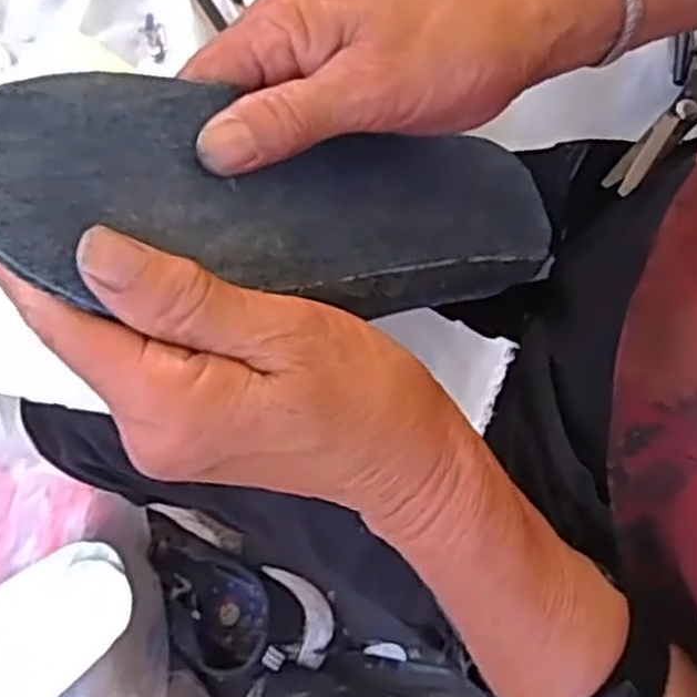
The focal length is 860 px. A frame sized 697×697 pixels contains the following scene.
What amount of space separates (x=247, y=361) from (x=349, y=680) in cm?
64.7

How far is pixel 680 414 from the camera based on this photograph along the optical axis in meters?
0.310

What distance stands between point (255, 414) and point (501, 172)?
211mm

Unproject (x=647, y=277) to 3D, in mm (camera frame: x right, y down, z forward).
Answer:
(127, -30, 353)

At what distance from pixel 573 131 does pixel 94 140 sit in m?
0.282

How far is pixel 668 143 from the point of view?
0.429 m

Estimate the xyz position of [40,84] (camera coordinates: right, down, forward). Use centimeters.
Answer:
(-8.4, -7.3, 24.2)

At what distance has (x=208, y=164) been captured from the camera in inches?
10.60

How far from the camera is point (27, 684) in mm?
751

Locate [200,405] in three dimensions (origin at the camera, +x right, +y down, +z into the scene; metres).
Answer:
(-0.037, 0.014, 0.233)

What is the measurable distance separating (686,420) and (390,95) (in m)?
0.156

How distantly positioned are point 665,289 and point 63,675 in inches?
23.96

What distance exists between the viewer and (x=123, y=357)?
234 mm

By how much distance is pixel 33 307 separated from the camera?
23.5cm

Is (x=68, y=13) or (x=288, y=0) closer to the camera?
(x=288, y=0)

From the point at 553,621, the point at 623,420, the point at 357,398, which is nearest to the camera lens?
the point at 357,398

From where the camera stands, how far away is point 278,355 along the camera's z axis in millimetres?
238

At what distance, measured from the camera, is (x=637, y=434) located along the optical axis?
13.21 inches

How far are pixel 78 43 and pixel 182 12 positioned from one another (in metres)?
0.118

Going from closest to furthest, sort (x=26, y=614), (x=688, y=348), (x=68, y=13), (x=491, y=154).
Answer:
1. (x=688, y=348)
2. (x=491, y=154)
3. (x=26, y=614)
4. (x=68, y=13)

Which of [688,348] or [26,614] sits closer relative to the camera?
[688,348]

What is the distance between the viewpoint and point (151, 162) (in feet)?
0.858

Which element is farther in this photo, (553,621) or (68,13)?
(68,13)
